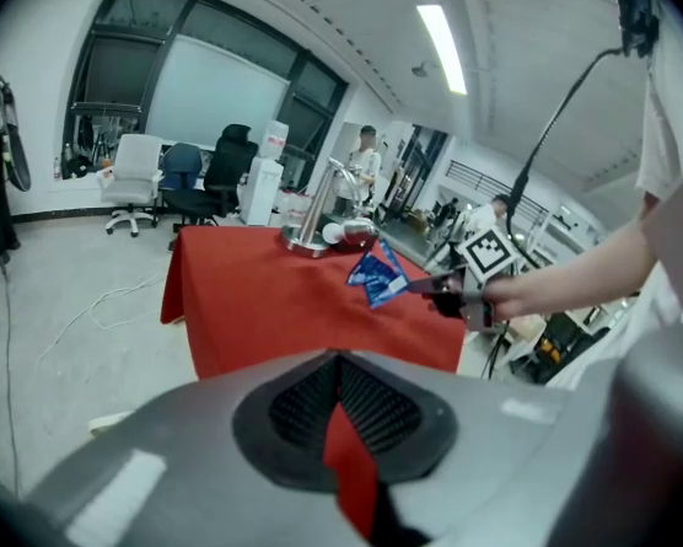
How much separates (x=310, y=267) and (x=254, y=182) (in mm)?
2041

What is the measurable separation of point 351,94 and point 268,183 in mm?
2209

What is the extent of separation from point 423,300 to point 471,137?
3754 mm

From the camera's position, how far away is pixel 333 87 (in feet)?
7.528

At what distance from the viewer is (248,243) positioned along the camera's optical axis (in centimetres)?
41.0

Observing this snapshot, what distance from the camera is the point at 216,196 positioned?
140.6cm

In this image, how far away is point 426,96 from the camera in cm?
219.4

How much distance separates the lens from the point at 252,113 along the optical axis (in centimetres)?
180.5

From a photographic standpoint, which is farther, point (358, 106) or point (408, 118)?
point (408, 118)

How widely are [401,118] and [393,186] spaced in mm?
1573

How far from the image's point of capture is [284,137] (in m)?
1.794

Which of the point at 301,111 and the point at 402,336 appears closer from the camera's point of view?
the point at 402,336

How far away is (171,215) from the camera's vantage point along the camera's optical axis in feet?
5.119

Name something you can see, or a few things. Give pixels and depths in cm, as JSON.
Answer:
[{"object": "wrapper", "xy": [376, 277], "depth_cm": 37.2}]

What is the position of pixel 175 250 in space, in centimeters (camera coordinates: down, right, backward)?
(-4.9, -39.6, -34.7)

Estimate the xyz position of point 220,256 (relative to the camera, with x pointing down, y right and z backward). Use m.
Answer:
(-0.032, -0.241, -0.327)

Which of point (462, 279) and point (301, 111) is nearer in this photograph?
point (462, 279)

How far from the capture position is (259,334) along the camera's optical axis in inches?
9.30
